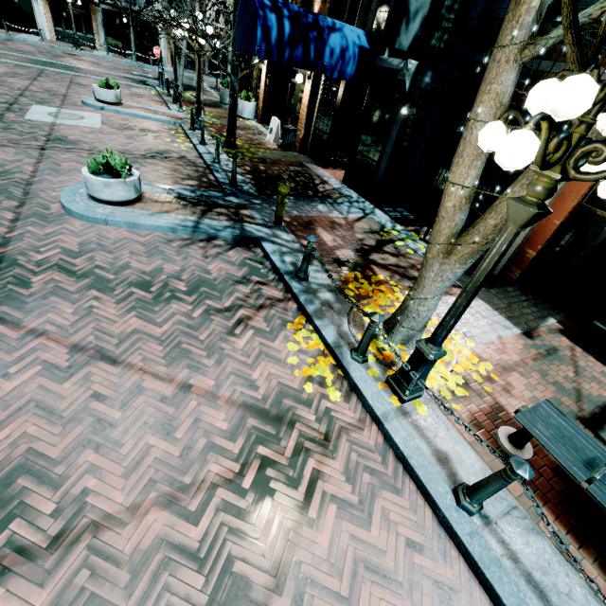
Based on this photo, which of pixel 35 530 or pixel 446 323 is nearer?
pixel 35 530

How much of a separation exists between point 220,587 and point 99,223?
6.10 meters

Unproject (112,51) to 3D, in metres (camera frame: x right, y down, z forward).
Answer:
(-17.46, -23.01, 27.73)

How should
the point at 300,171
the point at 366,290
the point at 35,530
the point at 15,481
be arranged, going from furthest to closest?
the point at 300,171 → the point at 366,290 → the point at 15,481 → the point at 35,530

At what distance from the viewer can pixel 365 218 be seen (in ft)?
29.5

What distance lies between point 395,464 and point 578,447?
1.98 meters

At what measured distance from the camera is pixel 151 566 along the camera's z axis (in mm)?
2355

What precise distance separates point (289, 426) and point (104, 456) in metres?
1.83

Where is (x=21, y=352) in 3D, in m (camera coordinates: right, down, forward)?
(-3.25, 0.57, 3.49)

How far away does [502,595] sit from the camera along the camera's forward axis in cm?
257

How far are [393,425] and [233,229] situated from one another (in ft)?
16.3

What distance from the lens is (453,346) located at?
16.6 feet

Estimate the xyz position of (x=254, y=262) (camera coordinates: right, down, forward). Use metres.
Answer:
(-0.97, -0.80, 6.02)

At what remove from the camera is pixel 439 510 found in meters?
3.03

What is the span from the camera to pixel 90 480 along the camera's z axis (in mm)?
2697

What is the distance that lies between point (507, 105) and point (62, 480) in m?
5.60

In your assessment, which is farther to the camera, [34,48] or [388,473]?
[34,48]

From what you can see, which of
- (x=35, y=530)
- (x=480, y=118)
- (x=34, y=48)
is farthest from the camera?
(x=34, y=48)

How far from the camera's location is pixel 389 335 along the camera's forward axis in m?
4.81

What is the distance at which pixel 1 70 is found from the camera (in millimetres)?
13992

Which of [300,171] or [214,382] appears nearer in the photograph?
[214,382]

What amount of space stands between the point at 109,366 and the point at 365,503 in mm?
3234

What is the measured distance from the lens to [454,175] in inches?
141
